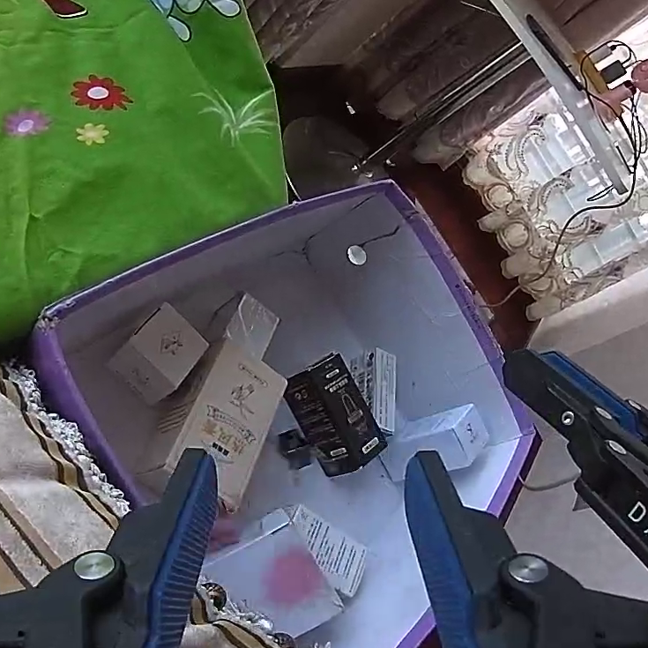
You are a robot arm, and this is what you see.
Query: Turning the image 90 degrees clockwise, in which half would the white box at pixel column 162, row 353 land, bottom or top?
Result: Top
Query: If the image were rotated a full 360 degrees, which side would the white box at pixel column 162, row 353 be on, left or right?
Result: Left
